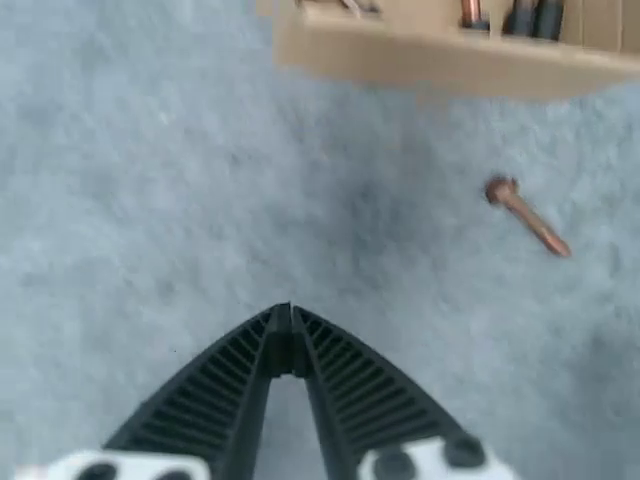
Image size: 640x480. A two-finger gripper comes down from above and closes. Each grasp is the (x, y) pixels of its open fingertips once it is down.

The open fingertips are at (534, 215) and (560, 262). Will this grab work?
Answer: No

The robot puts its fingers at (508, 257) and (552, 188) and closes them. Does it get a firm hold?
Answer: Yes

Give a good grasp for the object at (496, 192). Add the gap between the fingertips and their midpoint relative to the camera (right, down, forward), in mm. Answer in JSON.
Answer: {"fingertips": [[517, 241], [541, 201]], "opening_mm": 31, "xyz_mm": [135, -12, 290]}

